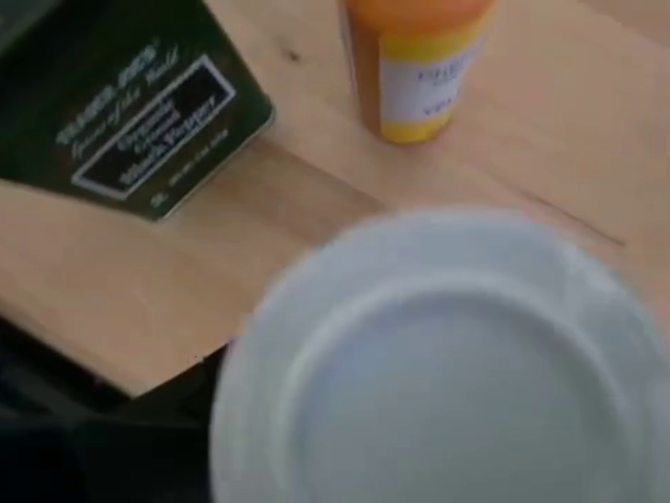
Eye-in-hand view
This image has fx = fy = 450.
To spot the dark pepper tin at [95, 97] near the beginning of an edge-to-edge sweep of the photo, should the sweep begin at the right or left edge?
left
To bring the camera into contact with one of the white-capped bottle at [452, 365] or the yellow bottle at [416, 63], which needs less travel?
the white-capped bottle
